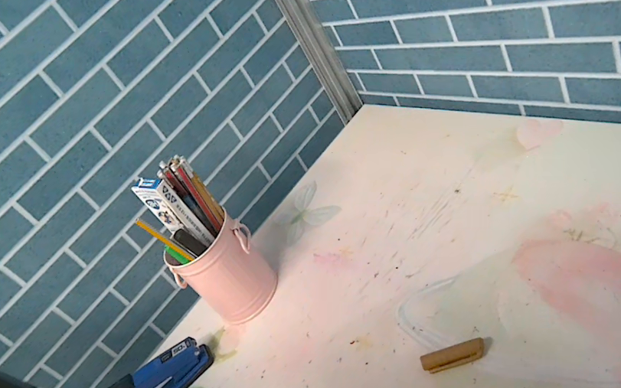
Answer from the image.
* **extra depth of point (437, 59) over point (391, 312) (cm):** 16
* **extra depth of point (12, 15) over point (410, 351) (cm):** 10
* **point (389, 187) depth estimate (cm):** 68
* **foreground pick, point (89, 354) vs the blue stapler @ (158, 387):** blue stapler @ (158, 387)
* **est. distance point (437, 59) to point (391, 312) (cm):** 33
